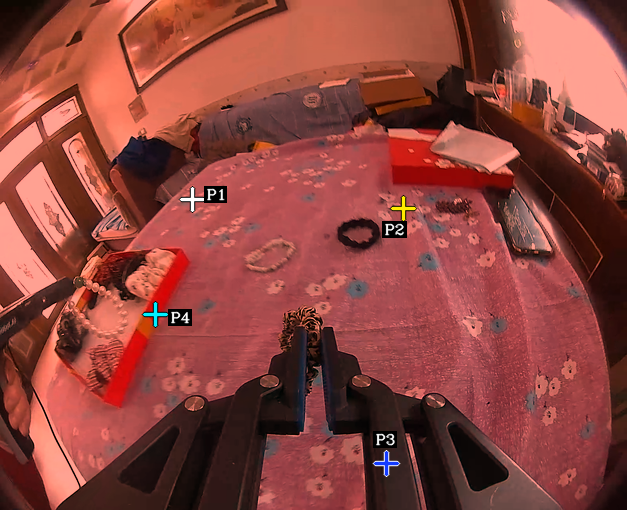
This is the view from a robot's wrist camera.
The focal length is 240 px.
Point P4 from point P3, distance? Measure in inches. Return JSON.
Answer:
{"answer_in": 13.3}
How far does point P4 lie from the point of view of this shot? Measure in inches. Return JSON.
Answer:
{"answer_in": 11.2}
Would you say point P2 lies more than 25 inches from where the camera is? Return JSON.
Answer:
{"answer": false}
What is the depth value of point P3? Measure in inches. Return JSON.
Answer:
{"answer_in": 1.7}
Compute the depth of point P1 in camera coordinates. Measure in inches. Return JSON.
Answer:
{"answer_in": 21.7}
